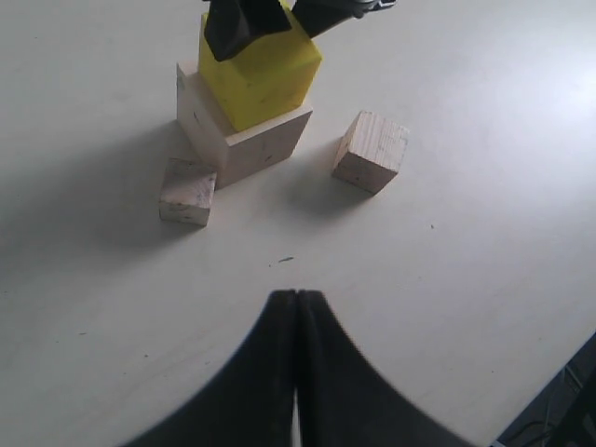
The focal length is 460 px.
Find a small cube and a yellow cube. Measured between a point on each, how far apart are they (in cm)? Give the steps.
Small cube: pixel (189, 181), depth ~ 35.9 cm
Yellow cube: pixel (264, 83), depth ~ 29.8 cm
Difference across the image ~ 8.7 cm
Depth difference = 35.9 - 29.8 = 6.1 cm
Distance = sqrt(difference across the image**2 + depth difference**2) = sqrt(8.7**2 + 6.1**2) = 10.6 cm
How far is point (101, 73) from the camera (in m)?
0.423
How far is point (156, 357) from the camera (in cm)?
34.2
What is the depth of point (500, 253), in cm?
44.8
